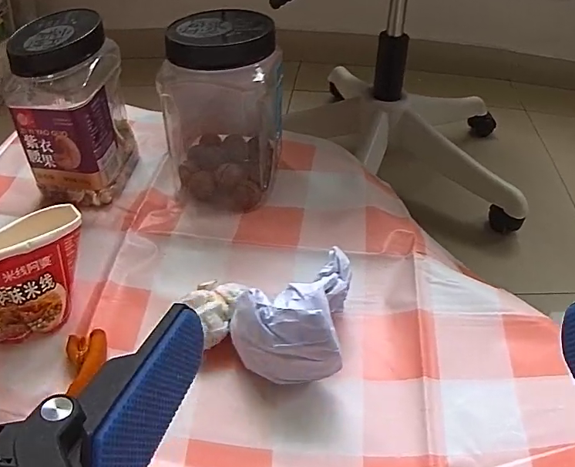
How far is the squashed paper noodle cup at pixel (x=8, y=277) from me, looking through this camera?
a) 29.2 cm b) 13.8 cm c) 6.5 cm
a)

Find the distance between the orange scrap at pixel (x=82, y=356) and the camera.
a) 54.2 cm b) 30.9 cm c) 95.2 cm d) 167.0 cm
b)

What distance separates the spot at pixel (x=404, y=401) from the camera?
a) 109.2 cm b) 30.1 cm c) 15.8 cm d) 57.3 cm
b)

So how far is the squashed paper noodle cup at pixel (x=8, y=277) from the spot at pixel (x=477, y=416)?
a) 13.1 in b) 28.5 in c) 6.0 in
a)

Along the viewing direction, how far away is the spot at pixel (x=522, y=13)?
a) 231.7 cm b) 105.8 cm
b)

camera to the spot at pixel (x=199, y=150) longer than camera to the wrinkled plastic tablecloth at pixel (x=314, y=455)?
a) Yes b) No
a)

